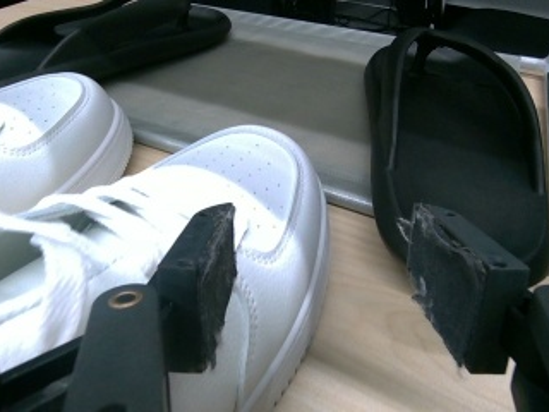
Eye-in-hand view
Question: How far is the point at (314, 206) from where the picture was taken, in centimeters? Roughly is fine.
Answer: Approximately 18 centimeters

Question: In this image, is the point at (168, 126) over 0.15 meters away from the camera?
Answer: Yes

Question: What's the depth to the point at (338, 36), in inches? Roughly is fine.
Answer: Approximately 16 inches

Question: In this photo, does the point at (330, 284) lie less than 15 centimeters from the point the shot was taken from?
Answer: No

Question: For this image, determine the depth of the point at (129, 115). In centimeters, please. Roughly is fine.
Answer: Approximately 30 centimeters

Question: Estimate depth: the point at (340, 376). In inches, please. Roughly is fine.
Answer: Approximately 6 inches

